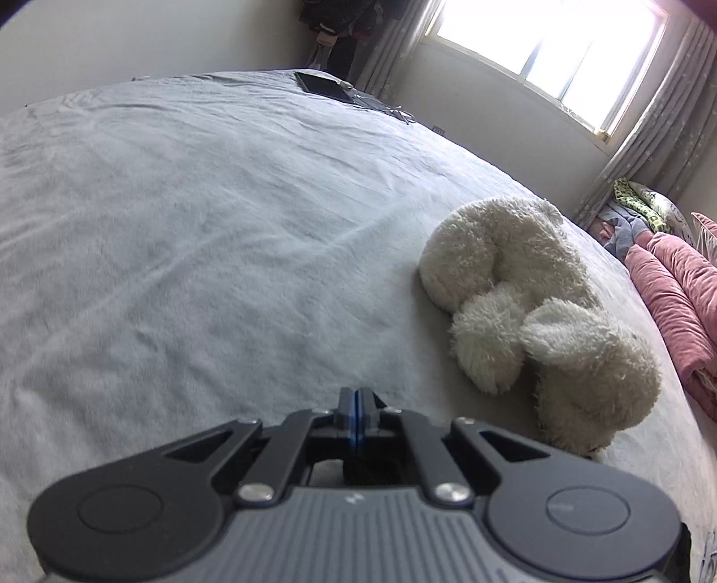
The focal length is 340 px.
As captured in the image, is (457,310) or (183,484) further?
(457,310)

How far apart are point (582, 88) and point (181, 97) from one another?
236.6cm

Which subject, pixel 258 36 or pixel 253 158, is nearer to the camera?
pixel 253 158

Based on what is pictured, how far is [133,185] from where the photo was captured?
258 mm

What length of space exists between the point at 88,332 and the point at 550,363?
0.297 metres

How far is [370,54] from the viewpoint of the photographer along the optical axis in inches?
65.12

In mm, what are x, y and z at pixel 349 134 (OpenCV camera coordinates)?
(-7, -370, 616)

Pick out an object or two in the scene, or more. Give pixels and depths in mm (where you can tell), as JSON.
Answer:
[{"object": "plush dog", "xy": [538, 323], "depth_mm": 223}, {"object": "bedsheet", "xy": [202, 224], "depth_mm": 255}, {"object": "folded quilt", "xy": [672, 292]}]

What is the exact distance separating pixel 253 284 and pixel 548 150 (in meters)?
2.209

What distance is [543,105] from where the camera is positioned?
61.17 inches

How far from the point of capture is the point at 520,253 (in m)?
0.283

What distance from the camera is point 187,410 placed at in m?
0.152

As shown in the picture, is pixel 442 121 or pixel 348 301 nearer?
pixel 348 301

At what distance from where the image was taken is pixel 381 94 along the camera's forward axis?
1792 millimetres

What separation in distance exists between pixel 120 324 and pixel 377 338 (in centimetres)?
17.3

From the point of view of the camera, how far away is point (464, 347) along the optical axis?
0.791 ft

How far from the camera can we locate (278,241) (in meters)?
0.276

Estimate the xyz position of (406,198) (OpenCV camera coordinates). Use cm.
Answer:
(7.4, -16.2, 44.2)
